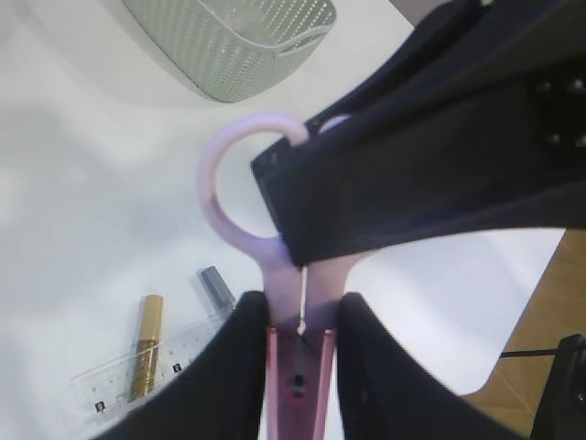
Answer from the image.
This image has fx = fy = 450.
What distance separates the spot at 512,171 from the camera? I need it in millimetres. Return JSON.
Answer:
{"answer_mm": 78}
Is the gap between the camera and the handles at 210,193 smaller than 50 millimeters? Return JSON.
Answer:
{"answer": false}
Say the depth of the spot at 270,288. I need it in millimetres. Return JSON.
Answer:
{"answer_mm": 109}
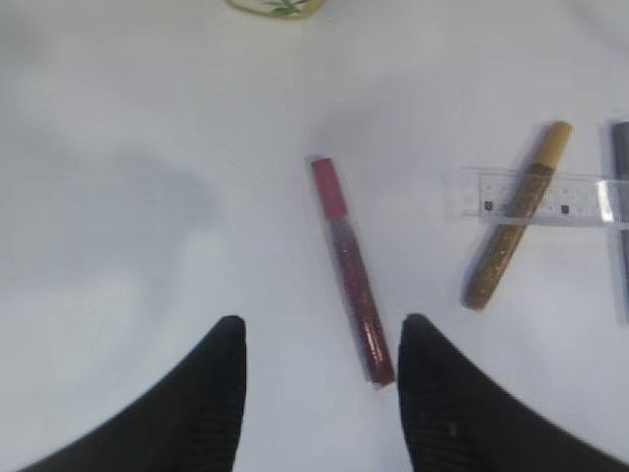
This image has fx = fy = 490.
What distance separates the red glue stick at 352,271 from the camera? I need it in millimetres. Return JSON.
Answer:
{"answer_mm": 268}
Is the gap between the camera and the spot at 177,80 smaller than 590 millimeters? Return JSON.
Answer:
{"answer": true}
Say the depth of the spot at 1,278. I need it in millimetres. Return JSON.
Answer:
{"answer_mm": 240}
